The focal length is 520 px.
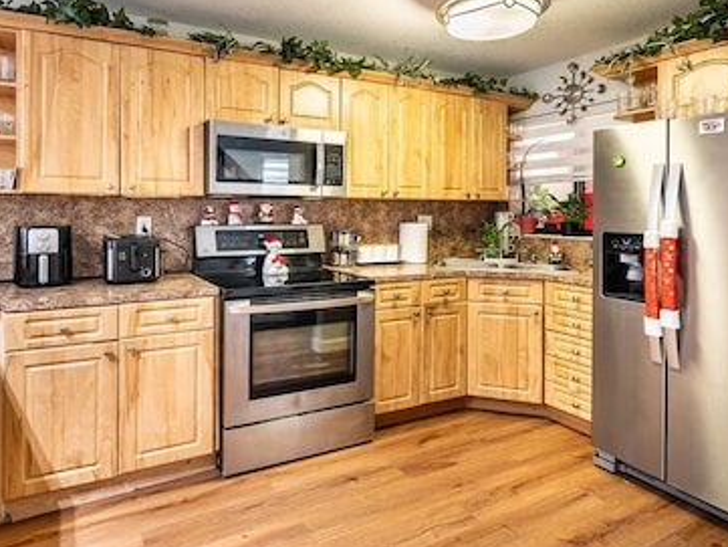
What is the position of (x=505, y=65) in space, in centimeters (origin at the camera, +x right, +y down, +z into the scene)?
(114, -171, 413)

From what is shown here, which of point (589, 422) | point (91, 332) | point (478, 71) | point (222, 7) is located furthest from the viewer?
point (478, 71)

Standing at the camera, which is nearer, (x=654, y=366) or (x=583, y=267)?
(x=654, y=366)

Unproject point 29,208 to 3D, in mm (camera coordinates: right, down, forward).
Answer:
(-1854, -364, 2734)

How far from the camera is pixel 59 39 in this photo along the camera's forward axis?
95.4 inches

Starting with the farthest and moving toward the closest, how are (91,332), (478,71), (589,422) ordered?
(478,71) → (589,422) → (91,332)

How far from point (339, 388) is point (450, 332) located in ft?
3.01

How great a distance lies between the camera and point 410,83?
3.60m

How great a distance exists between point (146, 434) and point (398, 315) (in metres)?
1.56

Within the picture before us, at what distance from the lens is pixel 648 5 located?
2876 mm

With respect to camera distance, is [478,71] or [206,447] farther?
[478,71]

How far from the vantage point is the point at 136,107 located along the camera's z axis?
2.67 metres

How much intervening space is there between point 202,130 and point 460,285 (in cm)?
193

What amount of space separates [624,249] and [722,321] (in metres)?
0.55

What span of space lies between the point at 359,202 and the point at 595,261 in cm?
169

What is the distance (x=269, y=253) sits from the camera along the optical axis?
3266mm

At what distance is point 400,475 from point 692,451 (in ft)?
4.38

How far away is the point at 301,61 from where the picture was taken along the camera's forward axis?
10.2 ft

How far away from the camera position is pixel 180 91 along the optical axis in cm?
278

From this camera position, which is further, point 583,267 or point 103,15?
point 583,267

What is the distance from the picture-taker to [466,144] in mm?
3947

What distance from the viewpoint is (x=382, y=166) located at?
3.58 m

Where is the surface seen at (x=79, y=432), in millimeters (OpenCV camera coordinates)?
(-1294, 706, 2377)
